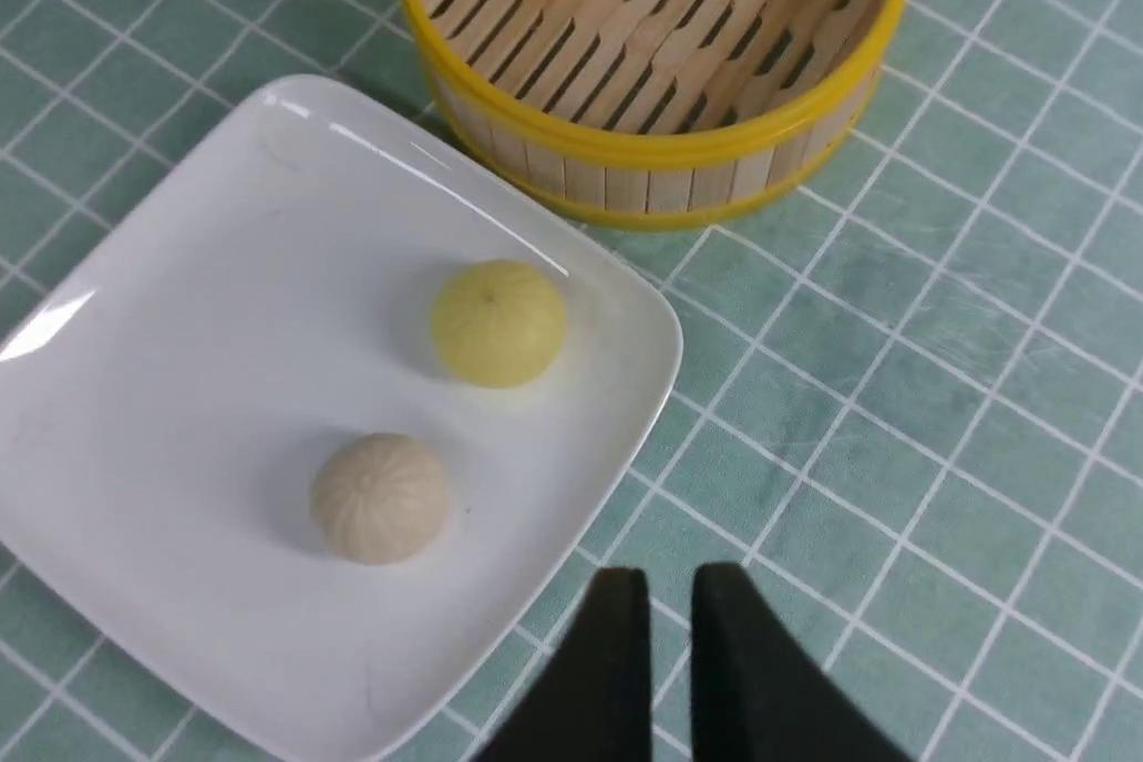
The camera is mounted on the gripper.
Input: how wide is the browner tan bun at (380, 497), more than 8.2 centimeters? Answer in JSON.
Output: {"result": false}
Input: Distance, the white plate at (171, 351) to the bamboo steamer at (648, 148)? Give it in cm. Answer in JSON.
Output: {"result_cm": 22.9}
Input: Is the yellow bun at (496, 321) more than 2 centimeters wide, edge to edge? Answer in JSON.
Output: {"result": true}
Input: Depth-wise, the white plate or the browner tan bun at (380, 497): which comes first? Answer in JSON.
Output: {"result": "browner tan bun"}
